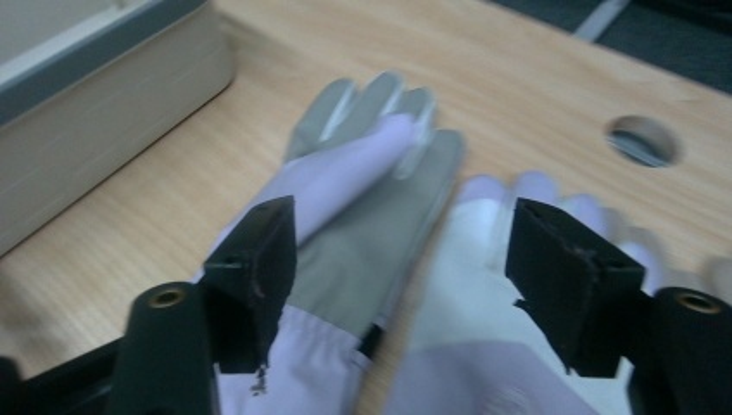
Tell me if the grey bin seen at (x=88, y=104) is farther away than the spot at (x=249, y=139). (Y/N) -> N
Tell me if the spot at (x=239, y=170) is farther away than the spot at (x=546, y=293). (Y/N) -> Y
